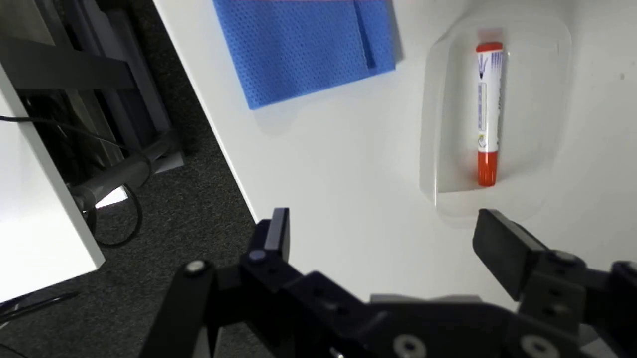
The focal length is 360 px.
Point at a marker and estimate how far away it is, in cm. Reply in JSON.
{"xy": [489, 115], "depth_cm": 33.3}
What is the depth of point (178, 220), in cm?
125.6
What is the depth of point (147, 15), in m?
1.075
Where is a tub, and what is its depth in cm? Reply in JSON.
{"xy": [540, 115], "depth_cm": 35.9}
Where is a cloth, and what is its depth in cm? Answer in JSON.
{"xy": [308, 49], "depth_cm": 29.6}
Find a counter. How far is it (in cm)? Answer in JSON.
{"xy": [338, 159], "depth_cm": 33.4}
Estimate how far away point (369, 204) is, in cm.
35.1
